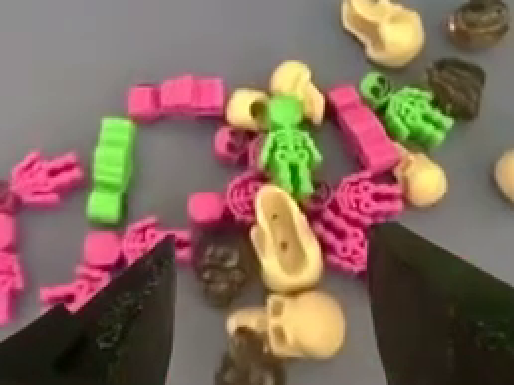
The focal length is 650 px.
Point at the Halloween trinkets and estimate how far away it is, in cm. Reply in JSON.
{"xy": [281, 198], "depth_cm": 19.6}
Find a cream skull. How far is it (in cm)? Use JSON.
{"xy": [305, 326], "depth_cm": 18.9}
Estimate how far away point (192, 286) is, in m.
0.209
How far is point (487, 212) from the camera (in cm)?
22.1
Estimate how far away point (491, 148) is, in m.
0.230
